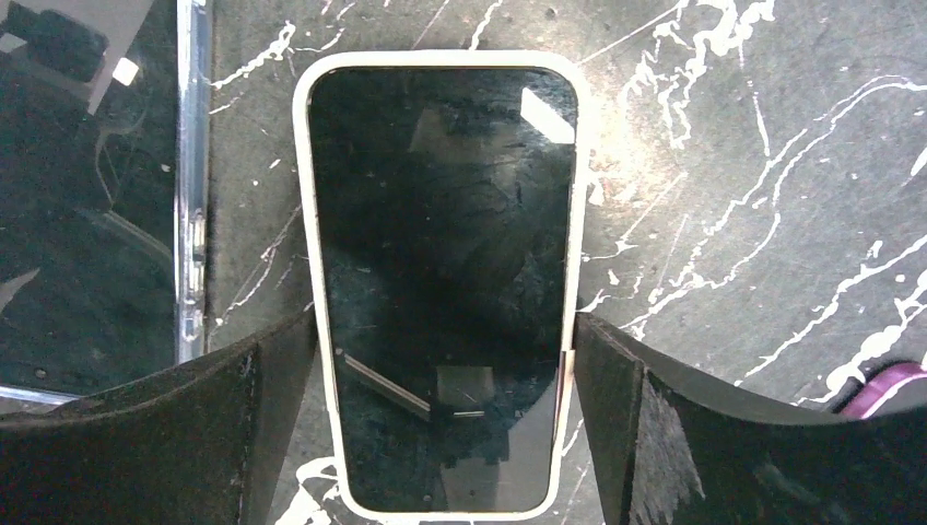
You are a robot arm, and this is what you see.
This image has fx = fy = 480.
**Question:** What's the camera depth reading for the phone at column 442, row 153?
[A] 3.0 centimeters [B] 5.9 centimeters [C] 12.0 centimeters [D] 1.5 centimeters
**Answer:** [C] 12.0 centimeters

